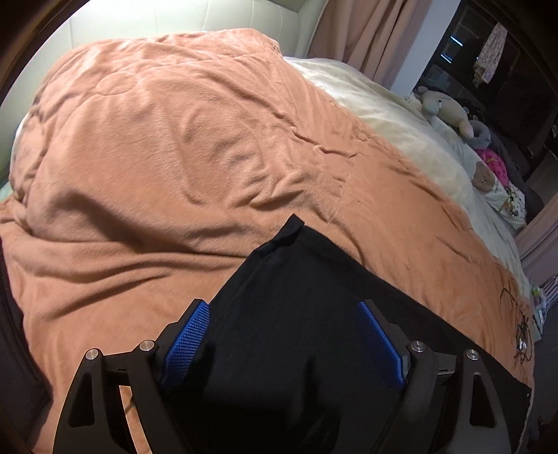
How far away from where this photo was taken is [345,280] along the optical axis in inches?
8.87

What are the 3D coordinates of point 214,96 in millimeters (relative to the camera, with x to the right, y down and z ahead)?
(-78, -180, 221)

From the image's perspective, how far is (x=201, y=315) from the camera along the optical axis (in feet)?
0.34

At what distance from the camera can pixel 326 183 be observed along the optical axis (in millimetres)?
286

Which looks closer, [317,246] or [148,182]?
[148,182]

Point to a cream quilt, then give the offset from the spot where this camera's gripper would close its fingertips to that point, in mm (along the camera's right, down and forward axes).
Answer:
(401,118), offset (421, -447, 429)

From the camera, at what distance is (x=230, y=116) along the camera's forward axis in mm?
235

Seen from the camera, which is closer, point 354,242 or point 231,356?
point 231,356

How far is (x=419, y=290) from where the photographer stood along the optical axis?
25.6 centimetres

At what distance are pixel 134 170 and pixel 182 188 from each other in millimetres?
52

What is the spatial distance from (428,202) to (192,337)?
1.768 feet

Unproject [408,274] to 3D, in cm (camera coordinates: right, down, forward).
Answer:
(18.4, 4.7, 26.2)

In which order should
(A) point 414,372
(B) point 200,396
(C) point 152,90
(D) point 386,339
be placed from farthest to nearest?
(C) point 152,90, (B) point 200,396, (D) point 386,339, (A) point 414,372

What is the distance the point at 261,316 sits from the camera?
185 millimetres

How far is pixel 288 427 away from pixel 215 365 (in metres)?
0.09

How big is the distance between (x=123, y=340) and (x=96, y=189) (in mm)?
136

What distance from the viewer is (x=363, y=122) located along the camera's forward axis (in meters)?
0.47

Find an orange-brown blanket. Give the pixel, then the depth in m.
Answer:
(173, 156), 0.187 m

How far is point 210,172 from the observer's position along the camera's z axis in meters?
0.22
